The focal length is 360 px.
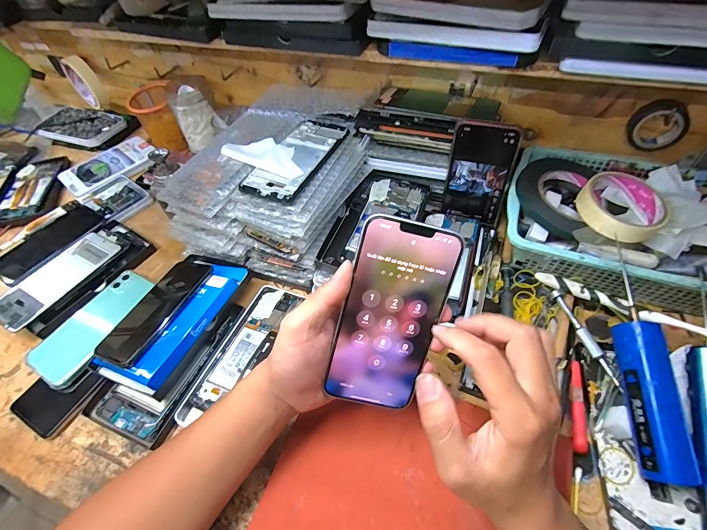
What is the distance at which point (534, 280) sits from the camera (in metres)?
0.430

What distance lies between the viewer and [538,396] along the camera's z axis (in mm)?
231

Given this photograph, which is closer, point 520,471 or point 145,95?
point 520,471

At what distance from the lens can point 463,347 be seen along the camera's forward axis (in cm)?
24.3

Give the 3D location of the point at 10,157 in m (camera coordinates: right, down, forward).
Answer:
(-0.631, -0.197, 0.654)

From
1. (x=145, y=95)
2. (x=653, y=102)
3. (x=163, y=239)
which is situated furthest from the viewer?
(x=145, y=95)

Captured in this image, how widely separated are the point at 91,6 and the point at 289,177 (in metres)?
0.467

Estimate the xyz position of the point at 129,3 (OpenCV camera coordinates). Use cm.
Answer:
(-31.0, -36.2, 49.2)

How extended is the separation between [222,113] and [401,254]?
19.62 inches

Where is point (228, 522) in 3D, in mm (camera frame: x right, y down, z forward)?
(-111, 229, 316)

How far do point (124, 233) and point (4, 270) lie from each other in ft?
0.519

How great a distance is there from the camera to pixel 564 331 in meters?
0.387

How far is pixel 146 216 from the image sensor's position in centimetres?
57.7

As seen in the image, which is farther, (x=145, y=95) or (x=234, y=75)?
(x=145, y=95)

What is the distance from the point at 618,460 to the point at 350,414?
24.7 centimetres

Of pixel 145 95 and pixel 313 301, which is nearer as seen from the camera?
pixel 313 301

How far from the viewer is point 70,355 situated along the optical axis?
0.404 meters

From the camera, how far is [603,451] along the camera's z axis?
1.066 feet

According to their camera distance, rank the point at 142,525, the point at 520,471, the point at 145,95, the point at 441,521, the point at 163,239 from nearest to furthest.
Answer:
the point at 520,471
the point at 142,525
the point at 441,521
the point at 163,239
the point at 145,95

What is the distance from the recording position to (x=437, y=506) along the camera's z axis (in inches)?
12.21

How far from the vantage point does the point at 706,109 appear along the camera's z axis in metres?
0.392

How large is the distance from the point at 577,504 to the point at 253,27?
59.8cm

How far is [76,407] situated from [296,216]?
0.310 meters
